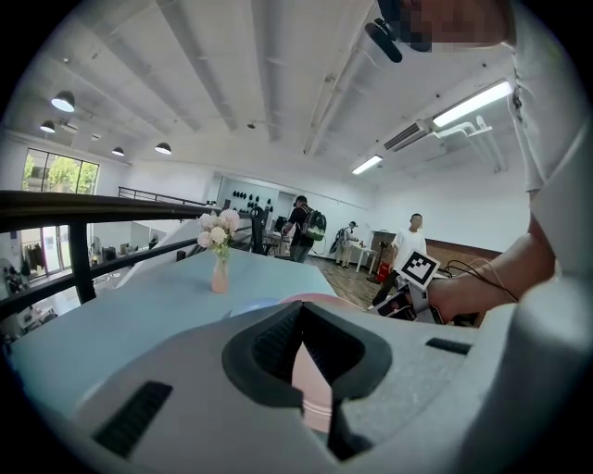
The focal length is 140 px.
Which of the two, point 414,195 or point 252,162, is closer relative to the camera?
point 414,195

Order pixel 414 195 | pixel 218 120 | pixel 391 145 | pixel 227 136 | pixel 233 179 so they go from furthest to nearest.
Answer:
pixel 233 179
pixel 227 136
pixel 218 120
pixel 414 195
pixel 391 145

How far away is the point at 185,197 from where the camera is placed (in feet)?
13.71

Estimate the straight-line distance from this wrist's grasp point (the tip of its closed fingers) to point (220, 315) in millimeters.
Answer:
375

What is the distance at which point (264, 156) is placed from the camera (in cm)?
431.1

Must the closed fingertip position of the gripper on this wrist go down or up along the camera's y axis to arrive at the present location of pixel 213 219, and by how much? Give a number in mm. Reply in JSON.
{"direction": "up", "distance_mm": 95}

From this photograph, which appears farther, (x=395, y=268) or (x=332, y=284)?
(x=332, y=284)

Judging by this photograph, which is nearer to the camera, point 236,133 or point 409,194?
point 409,194

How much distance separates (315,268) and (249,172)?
4.37 metres

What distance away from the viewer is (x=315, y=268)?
1.06 m

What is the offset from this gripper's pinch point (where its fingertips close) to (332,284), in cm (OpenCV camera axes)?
(69.7, 96.0, 258.1)

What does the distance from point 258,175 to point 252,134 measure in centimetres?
154.1

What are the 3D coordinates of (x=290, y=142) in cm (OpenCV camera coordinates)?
(-22.8, -311.5, 418.3)

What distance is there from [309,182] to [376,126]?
262.6 cm

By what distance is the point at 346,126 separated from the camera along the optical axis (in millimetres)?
2671

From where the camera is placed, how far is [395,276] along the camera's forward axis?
5.905 ft

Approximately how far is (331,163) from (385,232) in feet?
9.73

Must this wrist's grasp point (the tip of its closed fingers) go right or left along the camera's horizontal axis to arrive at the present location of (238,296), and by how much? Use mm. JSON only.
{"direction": "left", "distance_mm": 222}

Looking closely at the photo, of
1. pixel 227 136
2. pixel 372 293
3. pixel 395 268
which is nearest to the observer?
pixel 395 268

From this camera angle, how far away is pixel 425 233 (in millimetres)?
2544

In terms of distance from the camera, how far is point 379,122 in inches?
84.86

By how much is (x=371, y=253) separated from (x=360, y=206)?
169.7 cm

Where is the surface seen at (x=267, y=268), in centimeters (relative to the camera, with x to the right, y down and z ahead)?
(-18.0, 20.6, 81.5)

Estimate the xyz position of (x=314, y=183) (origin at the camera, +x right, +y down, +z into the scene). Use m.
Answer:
(0.583, -1.726, 4.537)

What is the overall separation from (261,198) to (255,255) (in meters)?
5.53

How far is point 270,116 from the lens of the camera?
2.94m

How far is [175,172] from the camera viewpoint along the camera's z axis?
3990mm
